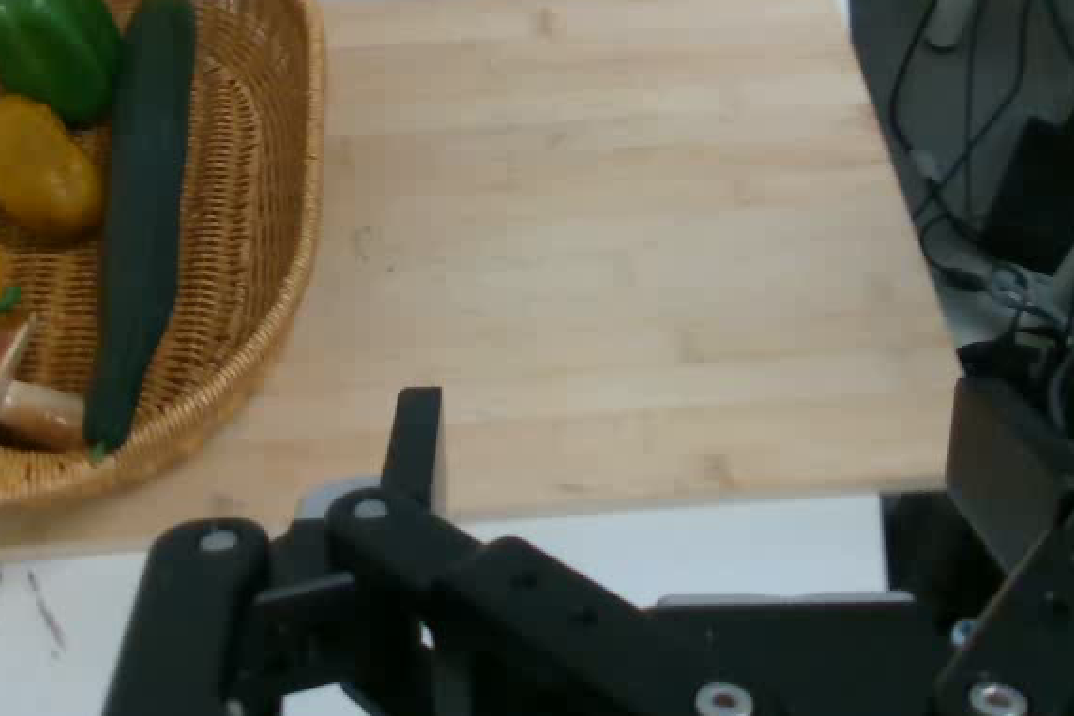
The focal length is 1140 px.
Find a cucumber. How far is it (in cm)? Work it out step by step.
Location: (141, 228)
Endpoints: (106, 221), (179, 228)
Apparent span = √((179 - 106)² + (228 - 221)²) = 73 px
True span ≈ 3.5 cm
Distance from the camera = focal length × true span / apparent span = 1140 × 3.5 / 73 = 54.7 cm
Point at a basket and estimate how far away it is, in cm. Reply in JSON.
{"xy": [251, 200], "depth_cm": 63.5}
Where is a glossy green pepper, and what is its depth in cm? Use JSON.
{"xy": [44, 29], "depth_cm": 61.2}
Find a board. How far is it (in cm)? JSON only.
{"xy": [617, 225], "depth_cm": 63.5}
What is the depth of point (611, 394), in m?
0.576
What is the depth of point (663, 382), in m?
0.580
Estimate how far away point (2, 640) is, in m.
0.504
